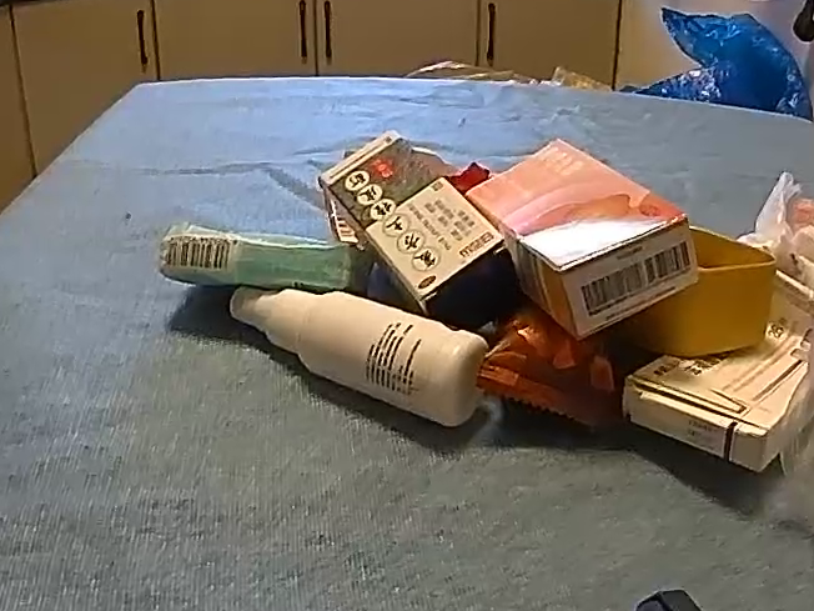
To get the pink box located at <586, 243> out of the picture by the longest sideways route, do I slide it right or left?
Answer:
left
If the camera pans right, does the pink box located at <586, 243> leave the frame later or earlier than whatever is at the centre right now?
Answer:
later
